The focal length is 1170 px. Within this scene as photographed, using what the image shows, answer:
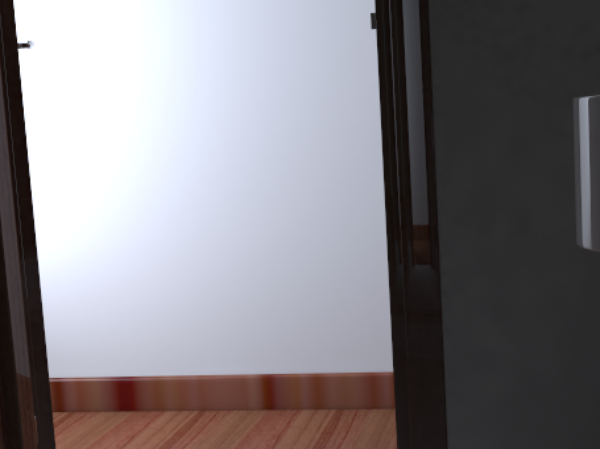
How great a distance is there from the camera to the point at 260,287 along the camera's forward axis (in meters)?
3.55

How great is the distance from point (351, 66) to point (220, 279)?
2.46ft

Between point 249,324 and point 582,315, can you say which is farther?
point 249,324

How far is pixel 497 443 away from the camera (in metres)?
1.87

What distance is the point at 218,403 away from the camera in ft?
11.8

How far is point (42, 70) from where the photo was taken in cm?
362

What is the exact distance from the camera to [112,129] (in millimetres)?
3593

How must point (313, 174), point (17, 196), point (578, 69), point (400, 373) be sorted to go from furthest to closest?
1. point (313, 174)
2. point (17, 196)
3. point (400, 373)
4. point (578, 69)

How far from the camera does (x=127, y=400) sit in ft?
12.0

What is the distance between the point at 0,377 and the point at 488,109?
38.8 inches

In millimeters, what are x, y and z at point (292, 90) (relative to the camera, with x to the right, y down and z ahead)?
(-25, -394, 3482)

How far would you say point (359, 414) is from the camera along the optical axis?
345 cm

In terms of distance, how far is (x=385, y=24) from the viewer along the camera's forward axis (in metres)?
1.92

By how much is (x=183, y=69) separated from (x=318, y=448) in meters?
1.22

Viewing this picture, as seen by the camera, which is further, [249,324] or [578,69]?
[249,324]

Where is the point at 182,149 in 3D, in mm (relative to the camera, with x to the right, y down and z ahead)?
(-357, -227, 3559)

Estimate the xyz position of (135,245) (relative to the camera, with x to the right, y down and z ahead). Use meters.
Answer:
(-0.51, 0.07, 3.62)

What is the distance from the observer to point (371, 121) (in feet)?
11.3

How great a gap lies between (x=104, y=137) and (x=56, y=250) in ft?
1.29

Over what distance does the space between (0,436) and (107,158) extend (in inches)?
64.4

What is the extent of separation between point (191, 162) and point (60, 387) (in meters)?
0.84

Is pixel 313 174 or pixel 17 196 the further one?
pixel 313 174

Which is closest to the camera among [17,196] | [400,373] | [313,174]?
[400,373]
